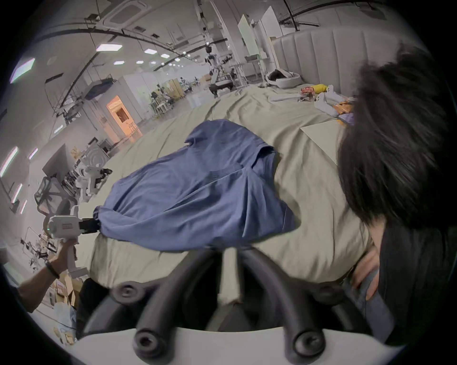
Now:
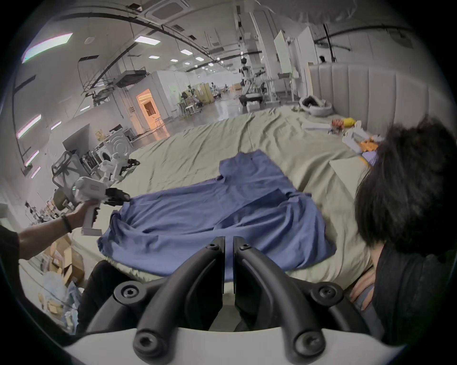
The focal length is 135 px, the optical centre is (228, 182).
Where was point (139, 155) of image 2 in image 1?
[111, 163]
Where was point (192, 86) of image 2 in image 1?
[161, 84]
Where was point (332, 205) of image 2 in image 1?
[311, 176]
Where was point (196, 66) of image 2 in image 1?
[162, 64]
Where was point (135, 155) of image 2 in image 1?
[109, 164]
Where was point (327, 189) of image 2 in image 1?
[302, 157]
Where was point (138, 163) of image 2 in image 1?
[110, 172]
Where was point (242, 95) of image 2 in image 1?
[212, 84]
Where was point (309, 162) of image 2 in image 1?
[278, 131]
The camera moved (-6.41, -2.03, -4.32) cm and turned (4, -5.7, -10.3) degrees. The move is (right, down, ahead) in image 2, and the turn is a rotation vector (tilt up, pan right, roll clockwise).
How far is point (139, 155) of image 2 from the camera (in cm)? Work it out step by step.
Same point in image 1: (111, 163)
Lens distortion: too large to triangulate
Depth by eye ≈ 104.3 cm
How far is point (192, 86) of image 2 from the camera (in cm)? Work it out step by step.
Same point in image 1: (161, 84)
Lens distortion: too large to triangulate
Depth by eye ≈ 572.0 cm
